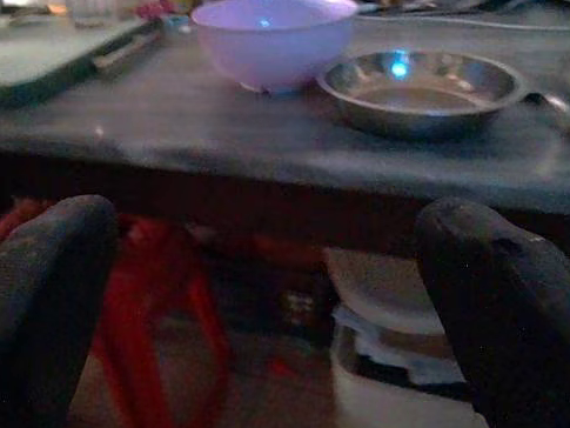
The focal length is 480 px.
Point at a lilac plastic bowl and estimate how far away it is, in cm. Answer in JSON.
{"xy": [280, 59], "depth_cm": 37.0}
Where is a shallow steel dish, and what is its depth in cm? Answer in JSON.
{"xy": [401, 94], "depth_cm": 36.2}
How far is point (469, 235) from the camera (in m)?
0.084
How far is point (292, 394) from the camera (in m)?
0.911
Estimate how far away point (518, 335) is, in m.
0.068
